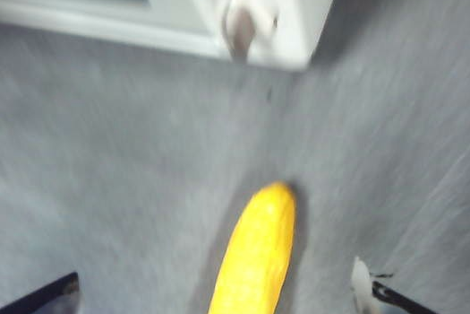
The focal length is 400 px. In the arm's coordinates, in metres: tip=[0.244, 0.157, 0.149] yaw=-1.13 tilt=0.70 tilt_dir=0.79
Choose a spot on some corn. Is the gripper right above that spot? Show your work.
Corn: at (250, 289)
Spot straight below the gripper: (271, 301)
Offset right in the picture ≈ -0.011 m
Offset up in the picture ≈ 0.006 m
Picture right, in the arm's axes = (cos(yaw), sin(yaw)) = (cos(-1.13), sin(-1.13)) = (0.427, -0.904)
Picture up, in the arm's axes = (-sin(yaw), cos(yaw)) = (0.904, 0.427)
Move = offset right × picture right + offset up × picture up = -0.011 × (0.427, -0.904) + 0.006 × (0.904, 0.427) = (0.001, 0.013) m
New position = tip + move = (0.244, 0.157) + (0.001, 0.013) = (0.245, 0.170) m
Length of the move = √(0.001² + 0.013²) = 0.013 m
Lined up (within 0.02 m)? 0.013 < 0.02, so yes
